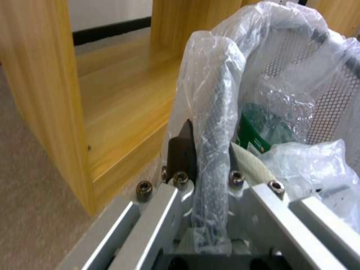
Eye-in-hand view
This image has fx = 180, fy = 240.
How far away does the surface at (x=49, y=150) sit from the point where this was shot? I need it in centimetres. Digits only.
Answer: 45.0
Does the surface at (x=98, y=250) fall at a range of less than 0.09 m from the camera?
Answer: yes
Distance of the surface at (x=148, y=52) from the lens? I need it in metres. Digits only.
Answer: 0.791
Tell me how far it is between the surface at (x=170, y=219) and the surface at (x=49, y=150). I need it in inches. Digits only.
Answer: 19.2
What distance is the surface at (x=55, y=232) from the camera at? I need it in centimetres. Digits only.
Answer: 39.4
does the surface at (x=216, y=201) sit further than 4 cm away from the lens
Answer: yes
